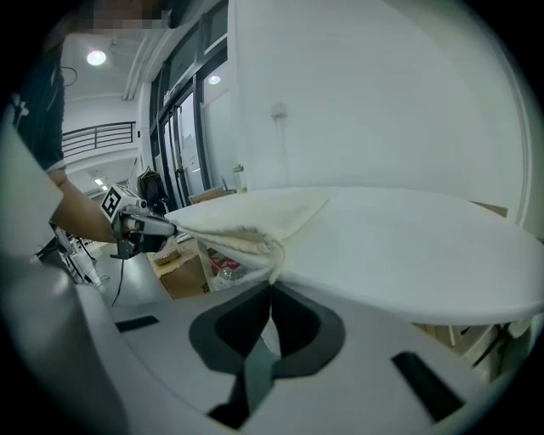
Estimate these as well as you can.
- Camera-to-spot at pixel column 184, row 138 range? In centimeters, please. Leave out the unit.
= 177.0
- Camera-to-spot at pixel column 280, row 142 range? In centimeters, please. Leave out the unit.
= 75.5
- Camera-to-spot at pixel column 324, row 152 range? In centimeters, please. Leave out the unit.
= 65.4
